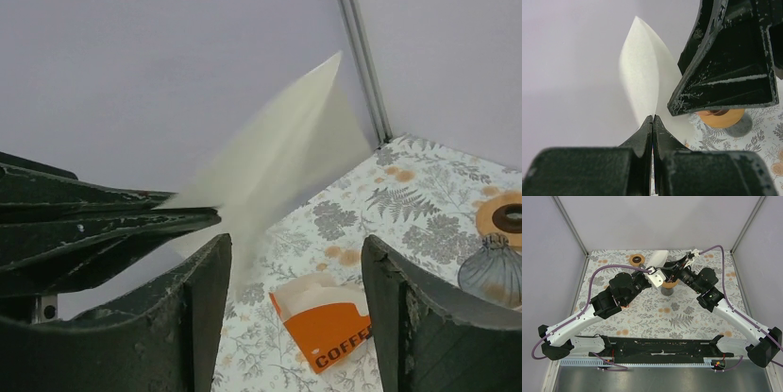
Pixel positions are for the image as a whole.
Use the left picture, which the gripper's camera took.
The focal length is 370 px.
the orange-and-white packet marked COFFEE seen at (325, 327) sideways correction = right by 1.4 inches
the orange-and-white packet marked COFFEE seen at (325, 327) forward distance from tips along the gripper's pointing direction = 3.8 inches
